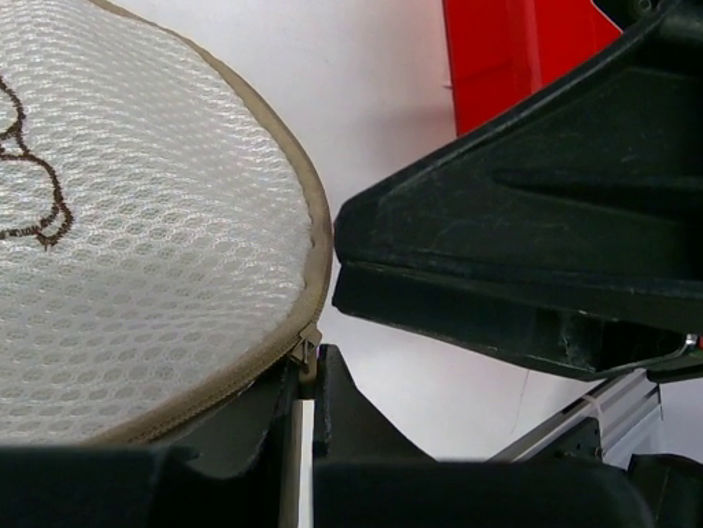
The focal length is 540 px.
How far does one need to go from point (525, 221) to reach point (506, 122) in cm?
2.2

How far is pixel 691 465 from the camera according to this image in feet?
1.35

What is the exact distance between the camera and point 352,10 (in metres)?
0.36

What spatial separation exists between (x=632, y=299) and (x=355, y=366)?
26.6 cm

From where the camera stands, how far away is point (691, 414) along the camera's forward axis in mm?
681

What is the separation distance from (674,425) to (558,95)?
2.427 feet

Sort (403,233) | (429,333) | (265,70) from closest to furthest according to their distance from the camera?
1. (403,233)
2. (429,333)
3. (265,70)

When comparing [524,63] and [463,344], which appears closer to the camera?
[463,344]

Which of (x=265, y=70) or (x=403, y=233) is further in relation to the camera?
(x=265, y=70)

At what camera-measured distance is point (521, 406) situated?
0.48m

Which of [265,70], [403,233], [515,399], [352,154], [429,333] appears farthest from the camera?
[515,399]

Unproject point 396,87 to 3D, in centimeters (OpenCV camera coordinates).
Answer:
(3.2, -12.5, 38.6)

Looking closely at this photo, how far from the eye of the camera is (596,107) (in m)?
0.12

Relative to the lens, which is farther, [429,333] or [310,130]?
[310,130]

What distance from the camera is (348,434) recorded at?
8.2cm

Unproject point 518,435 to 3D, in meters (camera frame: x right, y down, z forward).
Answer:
(0.150, 0.154, 0.479)

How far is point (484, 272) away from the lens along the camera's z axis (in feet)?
0.34

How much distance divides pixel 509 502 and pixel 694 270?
9.4 centimetres

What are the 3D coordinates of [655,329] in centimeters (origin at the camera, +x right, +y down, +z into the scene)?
(7.4, 1.6, 13.2)

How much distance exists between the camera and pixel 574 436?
1.720 feet

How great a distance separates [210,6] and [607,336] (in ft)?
0.84

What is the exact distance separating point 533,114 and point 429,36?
33.0 cm

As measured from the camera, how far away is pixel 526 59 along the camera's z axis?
36.2 centimetres
